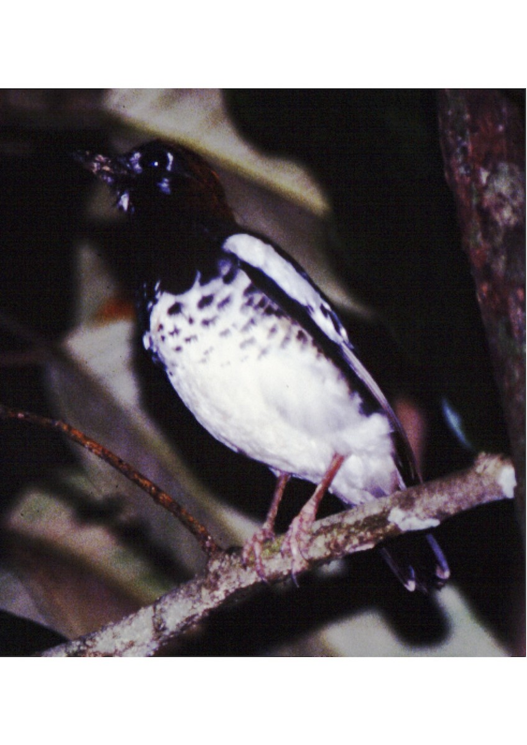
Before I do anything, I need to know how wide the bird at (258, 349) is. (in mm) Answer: Roughly 52 mm
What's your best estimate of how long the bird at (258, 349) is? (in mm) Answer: Roughly 156 mm
